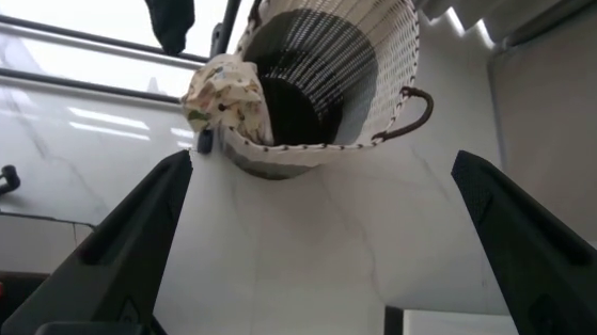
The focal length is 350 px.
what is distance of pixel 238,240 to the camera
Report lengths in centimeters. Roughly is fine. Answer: 101 cm
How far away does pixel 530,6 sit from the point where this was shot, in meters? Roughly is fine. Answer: 1.41 m
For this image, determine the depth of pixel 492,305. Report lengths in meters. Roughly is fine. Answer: 1.31 m
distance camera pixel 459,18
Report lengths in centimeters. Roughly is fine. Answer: 151 cm
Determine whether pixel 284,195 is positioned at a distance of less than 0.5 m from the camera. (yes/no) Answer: no
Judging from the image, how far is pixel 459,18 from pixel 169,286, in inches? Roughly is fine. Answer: 61 in
